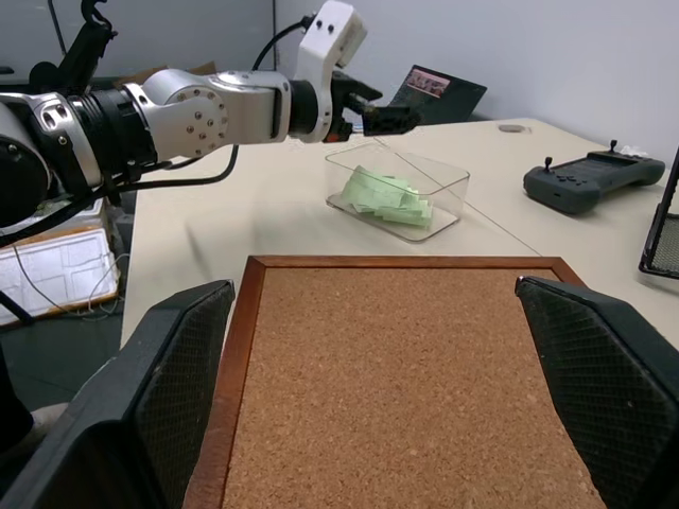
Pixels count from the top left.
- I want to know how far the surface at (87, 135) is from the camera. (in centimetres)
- It's about 26.9 centimetres away.
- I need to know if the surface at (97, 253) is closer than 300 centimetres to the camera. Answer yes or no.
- yes
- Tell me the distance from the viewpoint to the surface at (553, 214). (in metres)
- I'd say 0.491 metres.
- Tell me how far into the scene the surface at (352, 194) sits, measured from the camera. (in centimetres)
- About 46.0 centimetres from the camera.
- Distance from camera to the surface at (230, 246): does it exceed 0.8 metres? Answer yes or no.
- no
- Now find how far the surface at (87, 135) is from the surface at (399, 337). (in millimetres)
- It's about 250 millimetres.
